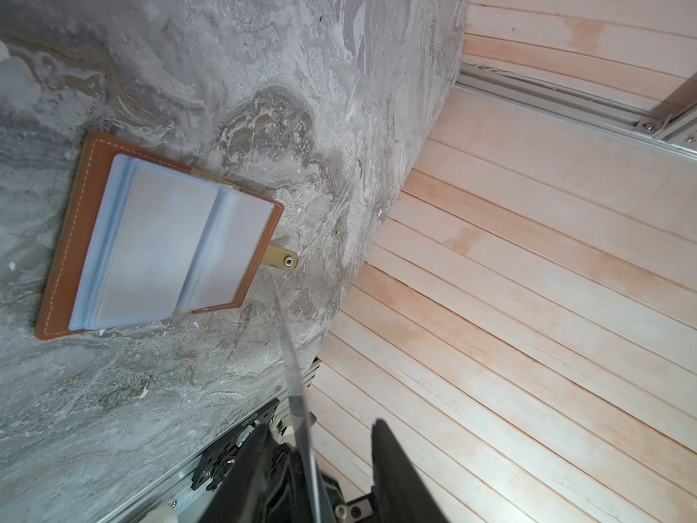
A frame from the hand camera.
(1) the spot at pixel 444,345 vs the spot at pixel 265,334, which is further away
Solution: The spot at pixel 444,345 is further away.
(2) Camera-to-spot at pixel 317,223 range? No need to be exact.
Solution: 15 in from the camera.
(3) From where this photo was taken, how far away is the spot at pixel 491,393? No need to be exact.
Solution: I'd say 27 in.
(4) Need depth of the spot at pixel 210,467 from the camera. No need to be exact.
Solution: 16 in.
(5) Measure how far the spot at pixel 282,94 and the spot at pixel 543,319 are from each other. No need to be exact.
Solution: ~27 in
